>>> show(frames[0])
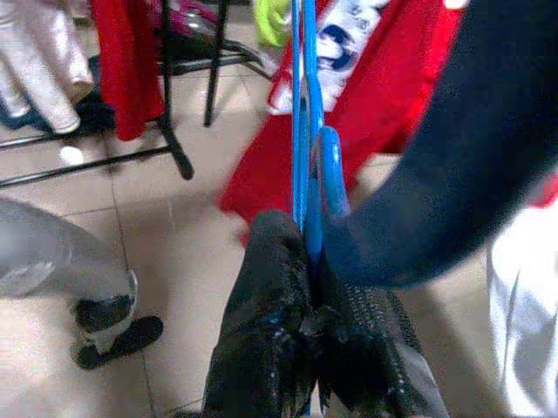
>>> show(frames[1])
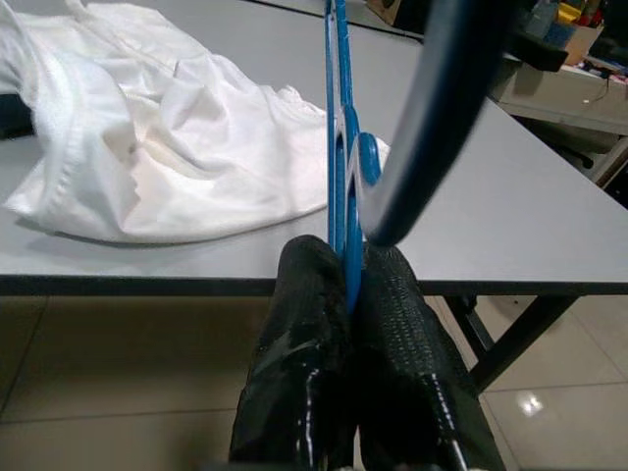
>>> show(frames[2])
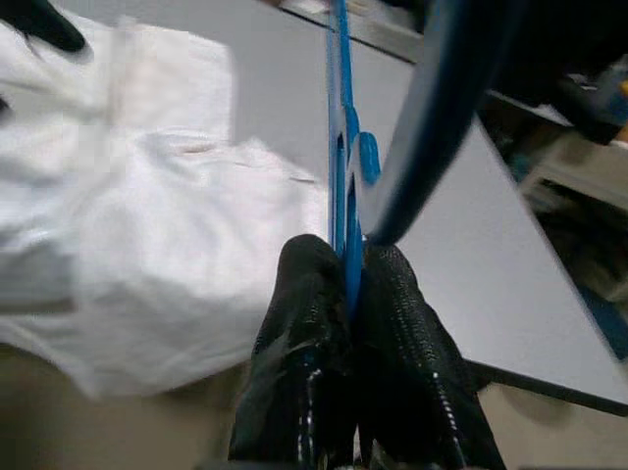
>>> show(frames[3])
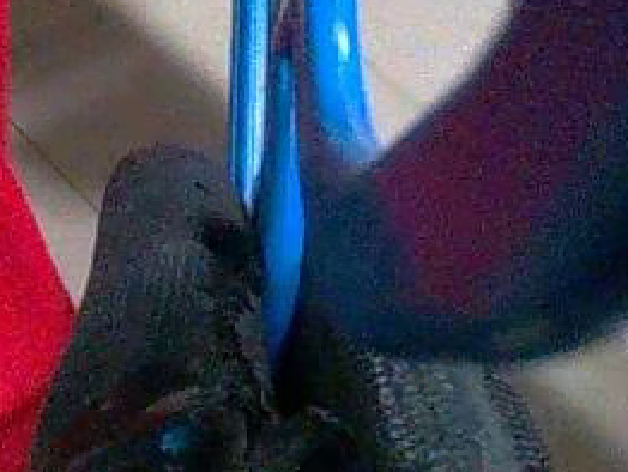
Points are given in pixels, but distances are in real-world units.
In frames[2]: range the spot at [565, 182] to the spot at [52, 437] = 127 cm
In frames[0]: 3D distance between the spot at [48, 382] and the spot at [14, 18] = 64 cm
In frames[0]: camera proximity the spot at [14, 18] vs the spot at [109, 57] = The spot at [14, 18]
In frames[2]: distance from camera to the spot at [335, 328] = 6 cm
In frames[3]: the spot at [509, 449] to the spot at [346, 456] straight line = 1 cm
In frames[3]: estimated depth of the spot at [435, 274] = 6 cm
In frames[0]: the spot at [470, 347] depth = 91 cm
